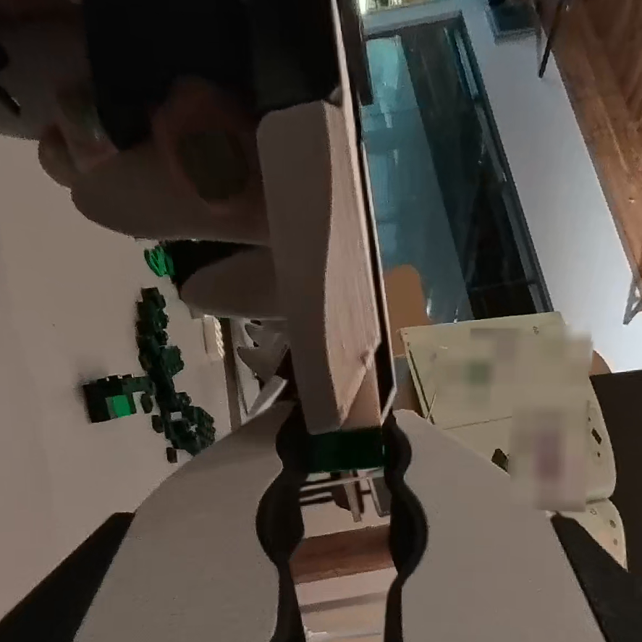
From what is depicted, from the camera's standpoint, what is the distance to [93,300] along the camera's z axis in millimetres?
281

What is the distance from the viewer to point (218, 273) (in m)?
0.18

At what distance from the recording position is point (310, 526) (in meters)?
3.83

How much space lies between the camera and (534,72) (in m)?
5.52

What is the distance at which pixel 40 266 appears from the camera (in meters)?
0.24

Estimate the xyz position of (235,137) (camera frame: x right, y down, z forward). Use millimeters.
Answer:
(-15, -31, 118)

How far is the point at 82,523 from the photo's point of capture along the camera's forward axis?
0.21 metres

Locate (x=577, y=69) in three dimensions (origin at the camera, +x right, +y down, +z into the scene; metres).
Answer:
(2.167, -1.977, 5.392)

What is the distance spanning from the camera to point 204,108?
11.7cm

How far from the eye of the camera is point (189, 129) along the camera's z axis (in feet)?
0.39

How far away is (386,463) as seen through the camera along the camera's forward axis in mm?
118

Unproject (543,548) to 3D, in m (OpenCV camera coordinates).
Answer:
(0.034, 0.034, 0.081)
